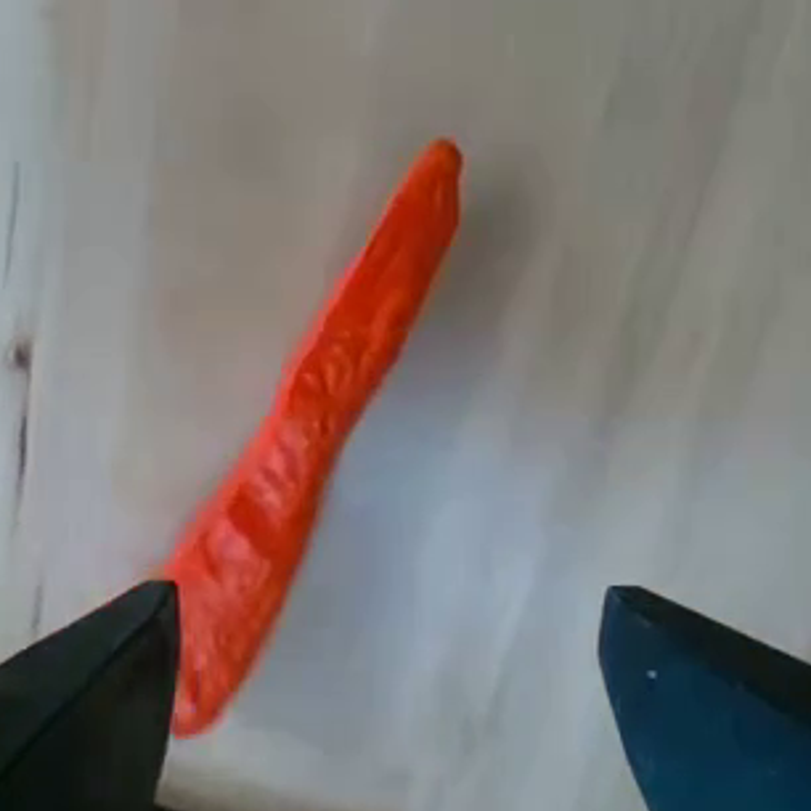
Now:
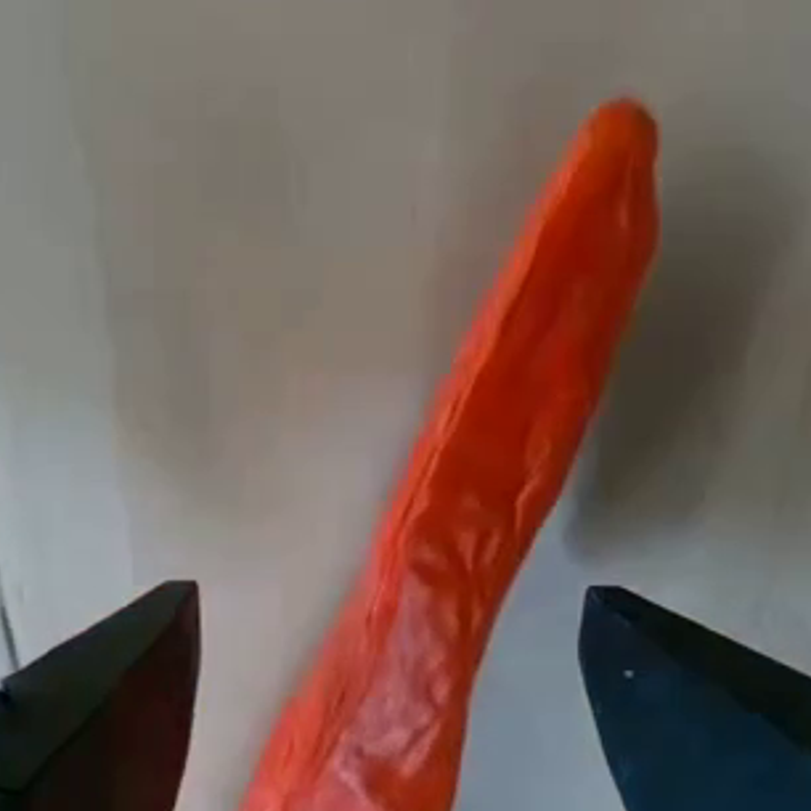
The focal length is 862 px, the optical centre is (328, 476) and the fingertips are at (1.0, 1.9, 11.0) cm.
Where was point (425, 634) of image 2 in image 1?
[298, 431]
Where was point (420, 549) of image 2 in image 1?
[302, 377]
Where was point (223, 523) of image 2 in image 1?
[183, 377]
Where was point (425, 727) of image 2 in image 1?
[290, 496]
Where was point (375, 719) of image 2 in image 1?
[261, 481]
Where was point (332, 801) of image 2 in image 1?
[223, 539]
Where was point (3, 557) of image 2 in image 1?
[36, 378]
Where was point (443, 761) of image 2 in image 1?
[298, 525]
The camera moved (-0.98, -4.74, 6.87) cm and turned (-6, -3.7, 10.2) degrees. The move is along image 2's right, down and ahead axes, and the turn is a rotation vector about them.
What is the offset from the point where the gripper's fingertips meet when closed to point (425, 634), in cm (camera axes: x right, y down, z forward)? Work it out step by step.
In image 1: (298, 431)
Lens distortion: small
Without the rotation = (298, 431) rotated by (6, 3.7, -10.2) degrees = (338, 341)
Shift in y = 341 - 634 = -293 px
Pixels from centre = 341 - 476 = -135 px
Depth = (focal length · move down - pixels from centre · move ahead) / shift = (862 · (-4.74) - (-135) · 6.87) / (-293) = (-4085.88 - (-927.45)) / (-293) = -3158.43 / (-293) = 10.8 cm
Right of the camera = (x - centre x) · depth / focal length = (425 - 328) · 10.8 / 862 = 1.2 cm
Down from the camera = (y - centre y) · depth / focal length = (634 - 476) · 10.8 / 862 = 2.0 cm
From the fingertips = (right, down, depth) - fingertips = (1.2, 2.0, 10.8) - (1.0, 1.9, 11.0) = (0.2, 0.1, -0.2) cm
Between the fingers? yes
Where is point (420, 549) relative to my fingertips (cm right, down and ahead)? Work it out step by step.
In image 1: (302, 377)
Lens distortion: small
Without the rotation = (302, 377) rotated by (6, 3.7, -10.2) degrees = (332, 286)
Shift in y = 286 - 549 = -263 px
Pixels from centre = 286 - 476 = -190 px
Depth = (focal length · move down - pixels from centre · move ahead) / shift = (862 · (-4.74) - (-190) · 6.87) / (-263) = (-4085.88 - (-1305.3)) / (-263) = -2780.58 / (-263) = 10.6 cm
Right of the camera = (x - centre x) · depth / focal length = (420 - 328) · 10.6 / 862 = 1.1 cm
Down from the camera = (y - centre y) · depth / focal length = (549 - 476) · 10.6 / 862 = 0.9 cm
From the fingertips = (right, down, depth) - fingertips = (1.1, 0.9, 10.6) - (1.0, 1.9, 11.0) = (0.1, -1.0, -0.4) cm
Between the fingers? maybe
